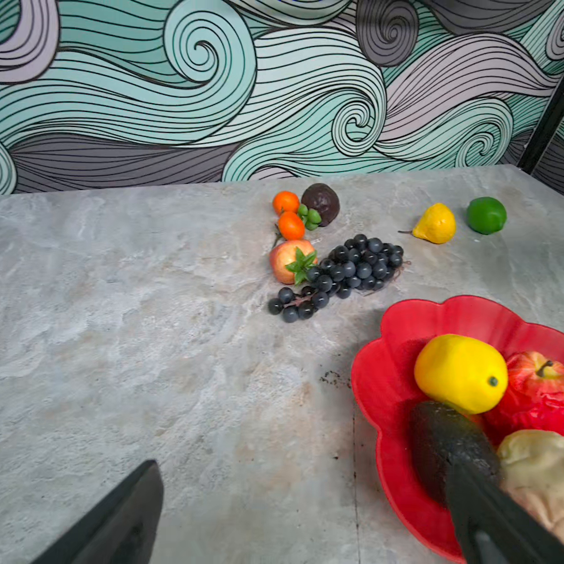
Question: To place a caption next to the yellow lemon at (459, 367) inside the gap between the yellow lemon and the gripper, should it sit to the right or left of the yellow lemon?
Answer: Left

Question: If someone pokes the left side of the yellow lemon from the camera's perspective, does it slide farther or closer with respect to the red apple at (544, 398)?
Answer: Closer

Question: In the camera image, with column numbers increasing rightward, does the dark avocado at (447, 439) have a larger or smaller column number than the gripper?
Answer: Larger

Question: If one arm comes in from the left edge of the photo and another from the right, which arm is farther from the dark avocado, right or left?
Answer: Left

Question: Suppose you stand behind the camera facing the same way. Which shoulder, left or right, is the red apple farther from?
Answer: Left

